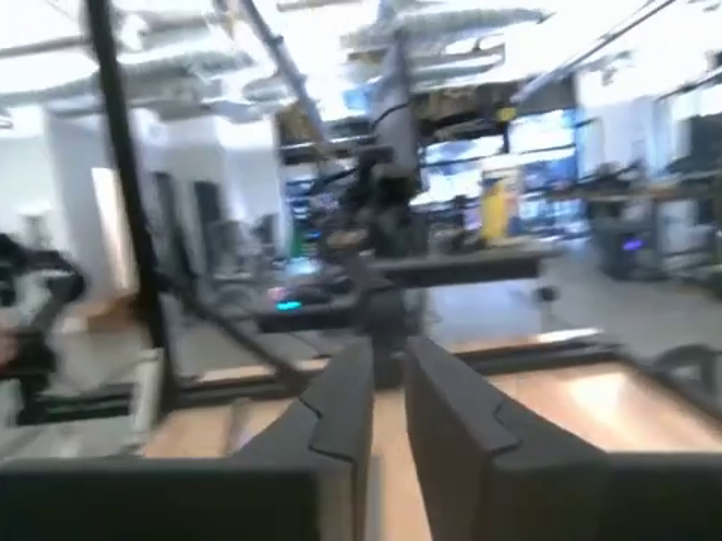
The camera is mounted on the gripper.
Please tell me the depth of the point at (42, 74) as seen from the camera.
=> 4.37 m, roughly.
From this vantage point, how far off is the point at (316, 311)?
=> I'd say 1.16 m.
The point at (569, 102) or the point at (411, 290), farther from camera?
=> It's the point at (569, 102).
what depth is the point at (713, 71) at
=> About 4.53 m.
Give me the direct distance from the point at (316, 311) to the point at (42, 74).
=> roughly 4.69 m
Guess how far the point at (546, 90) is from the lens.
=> Maybe 4.95 m.
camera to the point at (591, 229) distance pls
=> About 5.04 m.
